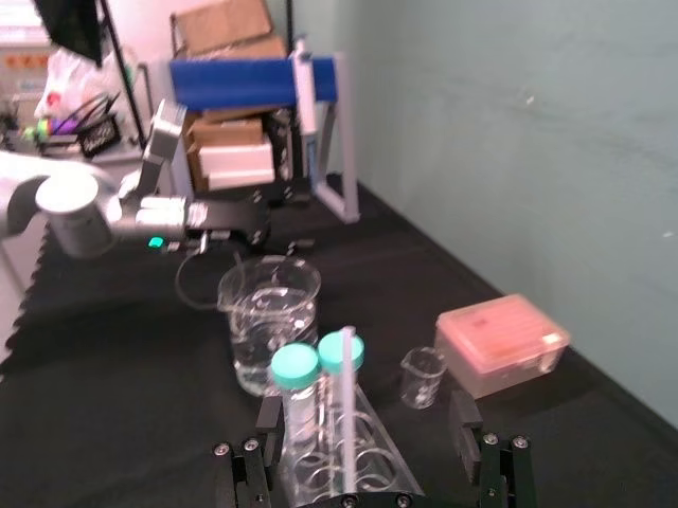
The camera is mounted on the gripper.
For this image, determine the depth of the surface at x=370, y=101.
Options: 15.7 inches | 29.1 inches | 54.1 inches

54.1 inches

Seen from the camera, which is farther off, the surface at x=196, y=435 or the surface at x=611, y=132?
Options: the surface at x=196, y=435 | the surface at x=611, y=132

the surface at x=611, y=132

Where along the depth axis is the surface at x=337, y=431, counting from the camera?
Options: 5.5 inches | 8.6 inches | 13.4 inches | 21.1 inches

13.4 inches

What is the depth separation between the surface at x=426, y=369 and the surface at x=111, y=24, the farther of the two?
Options: 53.6 inches | 106.8 inches | 26.9 inches | 213.0 inches

26.9 inches

Tell me how far into the scene the surface at x=634, y=411 sits, measured from the camera.
Options: 6.1 inches | 12.0 inches | 8.5 inches | 16.8 inches

16.8 inches

